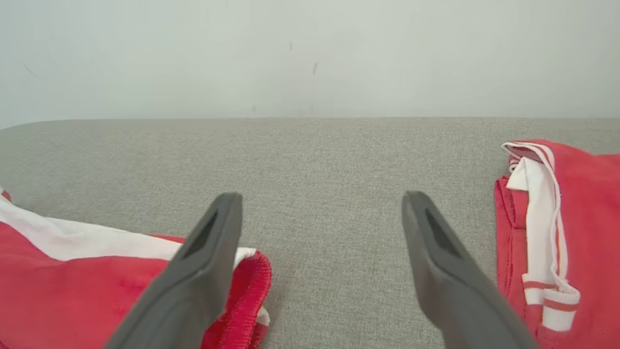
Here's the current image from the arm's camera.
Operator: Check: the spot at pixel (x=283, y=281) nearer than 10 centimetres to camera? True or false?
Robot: False.
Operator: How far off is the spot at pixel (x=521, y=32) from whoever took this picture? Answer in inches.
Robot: The spot at pixel (x=521, y=32) sits about 18.7 inches away.
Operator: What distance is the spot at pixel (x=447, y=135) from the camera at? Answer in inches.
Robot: Maybe 14.5 inches.
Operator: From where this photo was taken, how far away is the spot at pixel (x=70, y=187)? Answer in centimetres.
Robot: The camera is 38.5 centimetres from the spot at pixel (x=70, y=187).
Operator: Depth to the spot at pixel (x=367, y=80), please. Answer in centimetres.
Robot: About 57.2 centimetres from the camera.
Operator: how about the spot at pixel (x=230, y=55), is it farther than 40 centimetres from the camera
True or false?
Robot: True.
